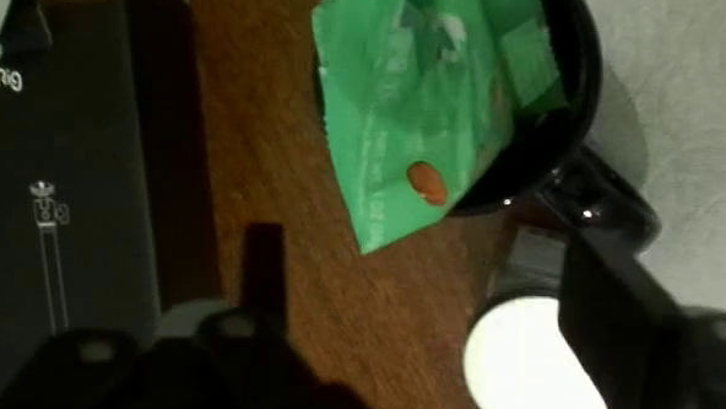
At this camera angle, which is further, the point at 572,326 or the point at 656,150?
the point at 656,150

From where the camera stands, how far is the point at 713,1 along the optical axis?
0.334 meters

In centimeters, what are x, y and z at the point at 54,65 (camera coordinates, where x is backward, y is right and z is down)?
(-31.8, -11.3, -5.1)

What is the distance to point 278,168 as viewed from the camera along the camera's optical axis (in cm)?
37.9

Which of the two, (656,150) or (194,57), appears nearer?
(656,150)

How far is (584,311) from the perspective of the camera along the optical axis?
16.2 cm

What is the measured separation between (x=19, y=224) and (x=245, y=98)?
0.351 ft

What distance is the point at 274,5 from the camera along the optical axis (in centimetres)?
36.8

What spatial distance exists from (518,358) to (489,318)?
0.013 meters

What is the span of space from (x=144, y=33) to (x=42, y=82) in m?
0.042

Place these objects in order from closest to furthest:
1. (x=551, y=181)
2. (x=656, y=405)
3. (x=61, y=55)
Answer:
1. (x=656, y=405)
2. (x=551, y=181)
3. (x=61, y=55)

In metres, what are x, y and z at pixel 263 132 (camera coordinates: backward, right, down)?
(-0.377, -0.043, -0.031)

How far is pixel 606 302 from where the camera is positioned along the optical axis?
0.152 m

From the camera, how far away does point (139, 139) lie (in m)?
0.317

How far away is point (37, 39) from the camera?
0.316m

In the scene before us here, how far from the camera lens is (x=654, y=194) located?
346mm

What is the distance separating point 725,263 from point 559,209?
90 millimetres

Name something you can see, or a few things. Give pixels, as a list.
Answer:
- small glass-looking shaker [530,370]
